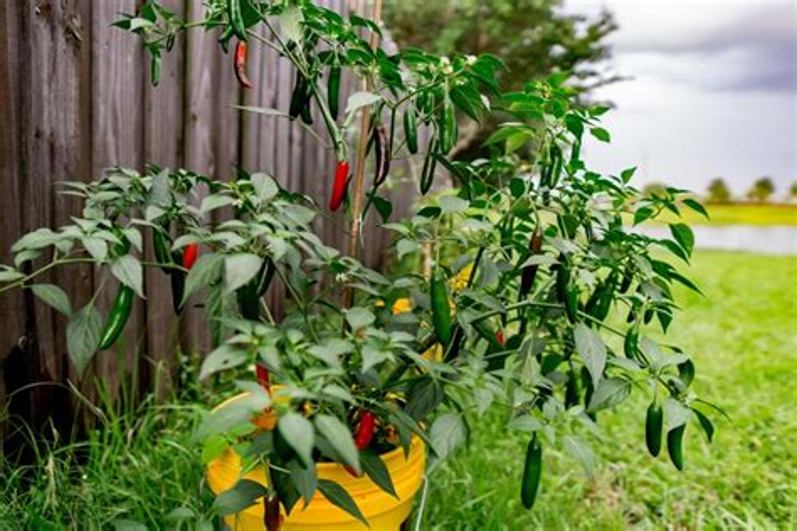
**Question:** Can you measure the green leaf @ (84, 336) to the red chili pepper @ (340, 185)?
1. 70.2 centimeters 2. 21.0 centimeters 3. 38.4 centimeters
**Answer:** 3

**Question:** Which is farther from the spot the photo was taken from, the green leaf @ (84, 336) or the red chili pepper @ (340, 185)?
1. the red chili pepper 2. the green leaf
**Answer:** 1

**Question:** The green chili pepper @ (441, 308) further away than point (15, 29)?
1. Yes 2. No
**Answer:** 2

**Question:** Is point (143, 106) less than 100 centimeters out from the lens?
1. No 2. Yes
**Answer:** 1

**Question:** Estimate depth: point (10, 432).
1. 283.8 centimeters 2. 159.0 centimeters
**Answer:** 2

